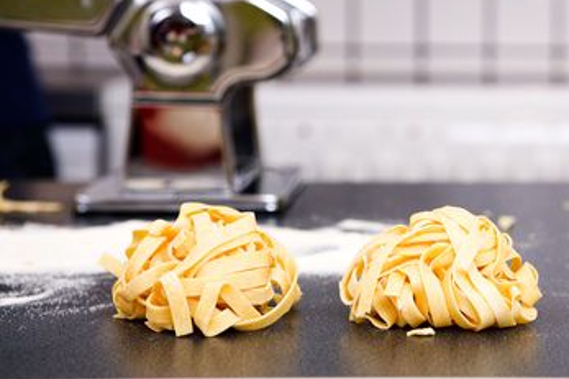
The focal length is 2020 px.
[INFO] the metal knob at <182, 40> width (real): 4.8cm
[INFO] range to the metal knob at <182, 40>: 110.0cm
